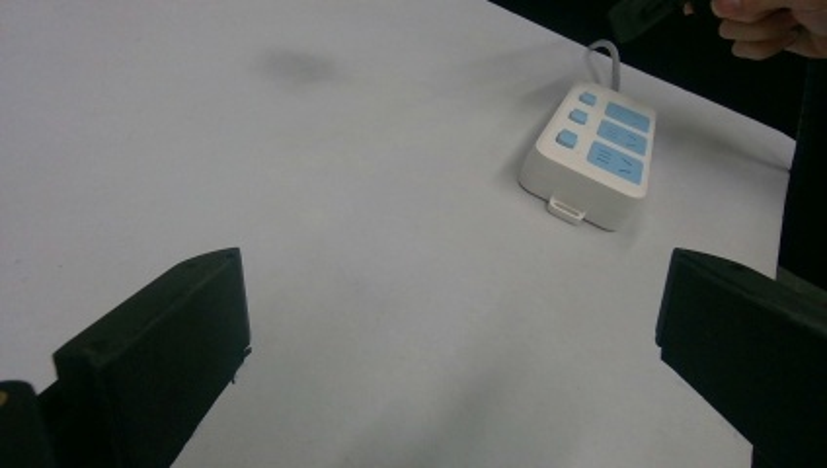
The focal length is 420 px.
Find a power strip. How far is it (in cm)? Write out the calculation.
Location: (584, 172)
Opposite edges: (543, 131), (646, 183)
Apparent size = √((646 − 543)² + (183 − 131)²) = 115 px
Physical size ≈ 6.9 cm
Depth = focal length × physical size ÷ apparent size = 420 × 6.9 ÷ 115 = 25.2 cm
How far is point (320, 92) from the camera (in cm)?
30.4
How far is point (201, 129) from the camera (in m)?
0.240
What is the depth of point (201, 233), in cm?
18.7
